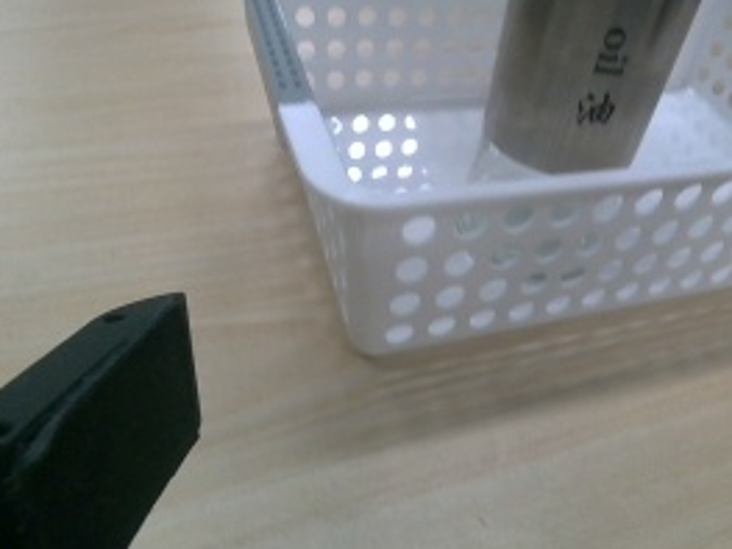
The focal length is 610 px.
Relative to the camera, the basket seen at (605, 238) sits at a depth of 17.4 centimetres.
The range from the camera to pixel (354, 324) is 18.4 centimetres.
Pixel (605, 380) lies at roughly 19.9 centimetres from the camera.
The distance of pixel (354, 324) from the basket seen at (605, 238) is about 7.9 centimetres.
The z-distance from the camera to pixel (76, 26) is 34.6 centimetres.
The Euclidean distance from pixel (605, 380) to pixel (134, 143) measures 21.9 centimetres.
